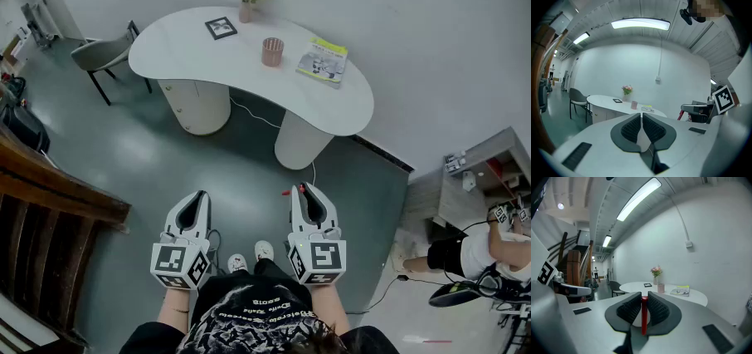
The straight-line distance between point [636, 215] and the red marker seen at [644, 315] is 7.1 ft.
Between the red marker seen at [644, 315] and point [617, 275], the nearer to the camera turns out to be the red marker seen at [644, 315].
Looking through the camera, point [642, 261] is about 4.8 ft away.
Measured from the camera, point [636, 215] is 4.8 ft away.
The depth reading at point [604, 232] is 7.0 ft.
